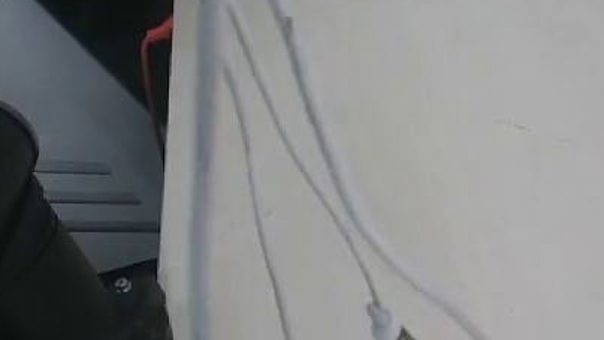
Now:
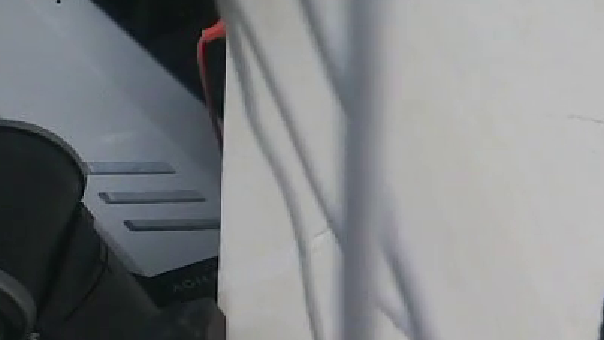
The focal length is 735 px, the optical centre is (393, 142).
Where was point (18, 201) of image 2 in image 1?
out of view
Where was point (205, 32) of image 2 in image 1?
[150, 32]
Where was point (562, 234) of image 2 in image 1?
[484, 223]
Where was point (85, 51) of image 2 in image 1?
[25, 48]
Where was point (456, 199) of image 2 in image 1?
[389, 191]
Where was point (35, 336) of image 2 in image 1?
out of view
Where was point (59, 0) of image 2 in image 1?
out of view
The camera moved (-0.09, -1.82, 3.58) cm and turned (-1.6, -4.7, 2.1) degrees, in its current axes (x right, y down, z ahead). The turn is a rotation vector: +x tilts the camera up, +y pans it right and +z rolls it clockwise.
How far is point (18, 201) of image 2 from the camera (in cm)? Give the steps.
Match in image 1: out of view, so can't triangulate
Depth ≈ 32.1 cm
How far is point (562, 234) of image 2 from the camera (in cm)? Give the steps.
Match in image 1: (484, 223)
Lens distortion: small
With the camera's turn undone = (484, 223) rotated by (1.6, 4.7, -2.1) degrees = (548, 199)
Parallax in y = 199 - 234 = -35 px
Pixels from centre = 199 - 142 = 57 px
Depth = (focal length * move down - pixels from centre * move ahead) / parallax = (735 * (-1.82) - 57 * 3.58) / (-35) = (-1337.7 - 204.06) / (-35) = -1541.76 / (-35) = 44.1 cm
